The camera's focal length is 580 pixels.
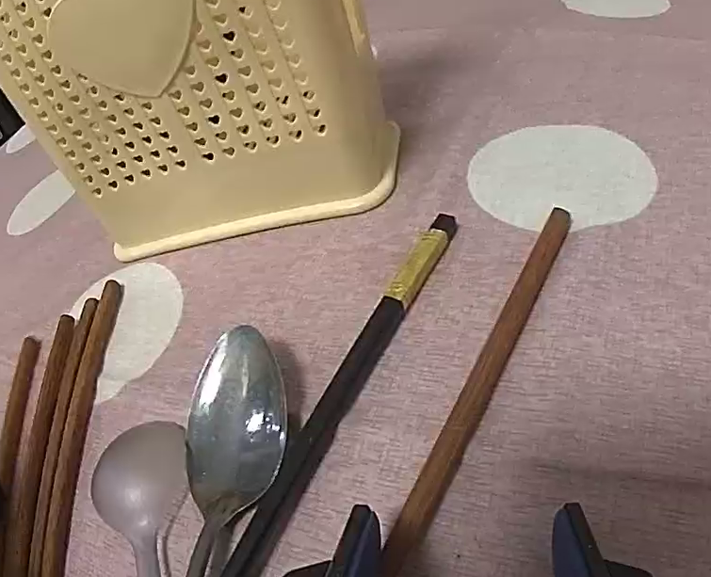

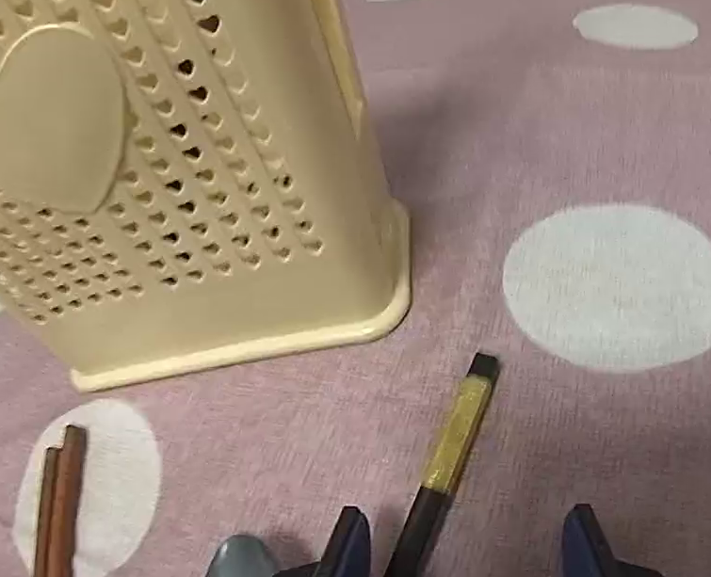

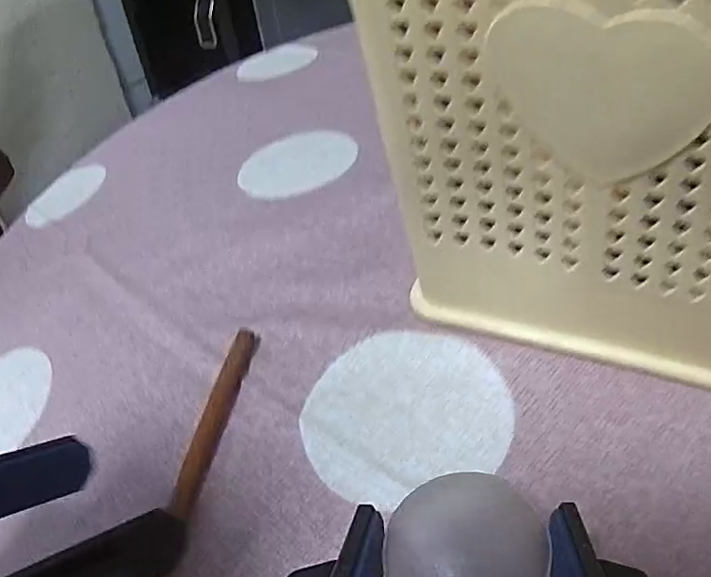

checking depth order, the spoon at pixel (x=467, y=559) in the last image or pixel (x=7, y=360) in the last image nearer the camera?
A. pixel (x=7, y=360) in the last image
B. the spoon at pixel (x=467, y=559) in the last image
B
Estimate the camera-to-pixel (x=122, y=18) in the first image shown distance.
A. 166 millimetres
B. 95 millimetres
A
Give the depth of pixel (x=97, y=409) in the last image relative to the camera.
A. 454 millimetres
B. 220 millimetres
B
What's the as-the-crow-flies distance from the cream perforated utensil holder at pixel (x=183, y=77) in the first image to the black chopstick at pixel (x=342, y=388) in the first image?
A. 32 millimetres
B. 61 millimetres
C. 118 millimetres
C
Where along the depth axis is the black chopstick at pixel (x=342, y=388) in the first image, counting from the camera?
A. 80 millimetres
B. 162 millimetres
B
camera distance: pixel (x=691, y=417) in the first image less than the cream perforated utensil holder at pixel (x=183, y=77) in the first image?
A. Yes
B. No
A
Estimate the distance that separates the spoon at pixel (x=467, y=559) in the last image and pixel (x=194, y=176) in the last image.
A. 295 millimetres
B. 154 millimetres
A
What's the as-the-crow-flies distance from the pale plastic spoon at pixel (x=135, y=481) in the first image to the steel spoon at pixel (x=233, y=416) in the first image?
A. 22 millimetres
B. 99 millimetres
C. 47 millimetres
C
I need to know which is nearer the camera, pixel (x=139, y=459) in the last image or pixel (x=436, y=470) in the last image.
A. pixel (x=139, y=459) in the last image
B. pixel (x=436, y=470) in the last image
B
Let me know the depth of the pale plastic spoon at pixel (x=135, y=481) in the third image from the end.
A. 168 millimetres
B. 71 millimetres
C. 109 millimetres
A
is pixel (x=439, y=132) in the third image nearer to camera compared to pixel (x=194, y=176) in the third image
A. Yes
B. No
A
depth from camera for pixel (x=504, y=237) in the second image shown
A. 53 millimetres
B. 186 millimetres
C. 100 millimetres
B
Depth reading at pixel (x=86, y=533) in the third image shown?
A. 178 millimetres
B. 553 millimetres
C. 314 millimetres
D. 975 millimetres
A
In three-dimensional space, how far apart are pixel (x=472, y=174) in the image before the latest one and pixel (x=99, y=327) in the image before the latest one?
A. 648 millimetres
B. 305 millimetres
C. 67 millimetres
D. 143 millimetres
D
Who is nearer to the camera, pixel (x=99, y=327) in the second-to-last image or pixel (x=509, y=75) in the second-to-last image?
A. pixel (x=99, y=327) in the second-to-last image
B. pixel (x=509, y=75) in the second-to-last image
A
